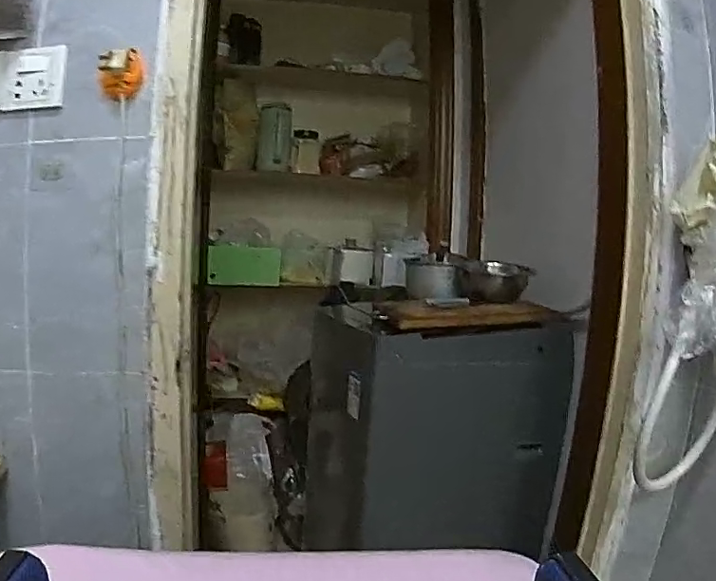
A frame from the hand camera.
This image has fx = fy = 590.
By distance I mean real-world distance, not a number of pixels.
I want to know how far point (329, 522) is from point (541, 198).
roughly 1.0 metres
Length of the straight line joining point (311, 482) and point (299, 113)?
roughly 1.3 metres
Need the farther of point (362, 70) and point (668, 346) from the camera.
point (362, 70)
Farther one, point (299, 113) or point (541, 198)?
point (299, 113)
